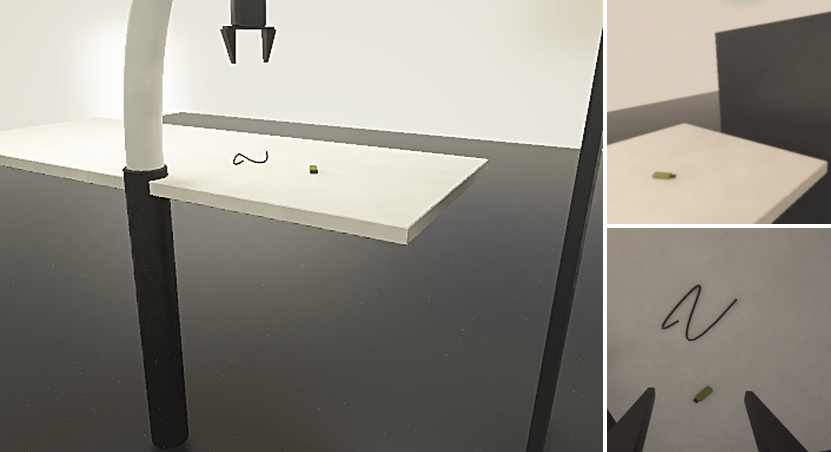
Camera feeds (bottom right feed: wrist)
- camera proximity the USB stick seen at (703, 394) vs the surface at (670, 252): The surface at (670, 252).
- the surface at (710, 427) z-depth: 20.0 inches.
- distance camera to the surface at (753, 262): 13.6 inches.
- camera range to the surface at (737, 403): 18.9 inches.
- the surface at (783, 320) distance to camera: 15.8 inches.
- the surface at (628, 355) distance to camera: 15.4 inches.
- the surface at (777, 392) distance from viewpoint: 18.9 inches.
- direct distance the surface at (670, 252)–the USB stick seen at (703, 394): 12.0 inches.
